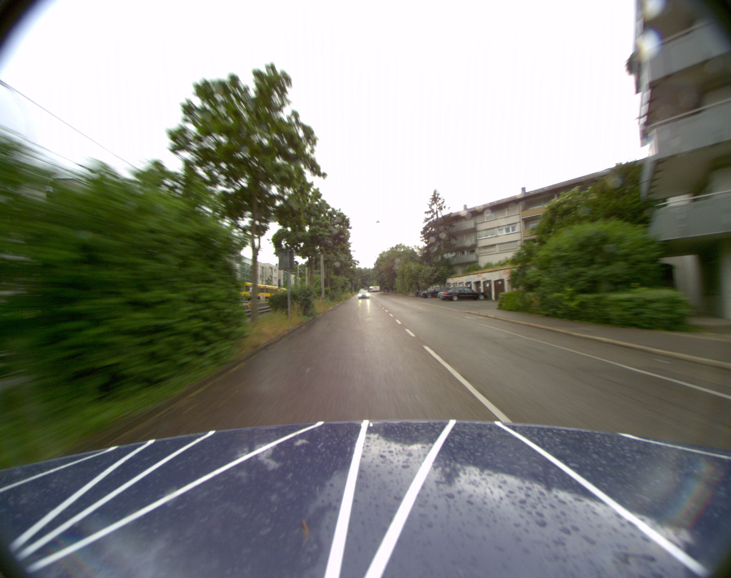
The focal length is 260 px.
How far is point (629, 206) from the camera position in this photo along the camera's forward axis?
17593 millimetres

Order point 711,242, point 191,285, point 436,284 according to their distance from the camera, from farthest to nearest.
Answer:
point 436,284 > point 711,242 > point 191,285

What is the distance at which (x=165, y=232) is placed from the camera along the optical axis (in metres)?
3.59

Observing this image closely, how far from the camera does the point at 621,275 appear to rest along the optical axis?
29.8 feet

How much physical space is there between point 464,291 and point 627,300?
19423 mm

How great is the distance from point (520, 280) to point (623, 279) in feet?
15.3

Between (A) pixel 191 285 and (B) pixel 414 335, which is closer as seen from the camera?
(A) pixel 191 285

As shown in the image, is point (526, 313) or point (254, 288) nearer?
point (254, 288)

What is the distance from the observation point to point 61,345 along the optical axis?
8.79ft

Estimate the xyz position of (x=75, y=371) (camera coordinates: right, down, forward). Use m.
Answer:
(-3.74, 1.03, 3.29)

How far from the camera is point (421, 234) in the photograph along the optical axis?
1774 inches

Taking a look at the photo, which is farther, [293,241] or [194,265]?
[293,241]

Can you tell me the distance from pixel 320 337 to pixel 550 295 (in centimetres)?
1007

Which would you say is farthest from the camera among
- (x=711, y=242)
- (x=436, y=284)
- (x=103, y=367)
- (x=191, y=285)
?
(x=436, y=284)

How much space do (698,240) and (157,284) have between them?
565 inches

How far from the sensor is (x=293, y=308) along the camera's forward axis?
11.7m

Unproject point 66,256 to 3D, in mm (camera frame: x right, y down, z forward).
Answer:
(-2987, -348, 2552)

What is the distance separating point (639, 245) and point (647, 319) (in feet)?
10.9

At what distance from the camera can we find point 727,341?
6.56m

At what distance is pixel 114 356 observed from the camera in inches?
119

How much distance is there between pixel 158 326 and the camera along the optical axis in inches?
143

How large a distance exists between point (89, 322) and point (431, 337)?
793 centimetres

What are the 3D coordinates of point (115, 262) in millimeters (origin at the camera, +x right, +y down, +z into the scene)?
(-3003, -352, 3070)
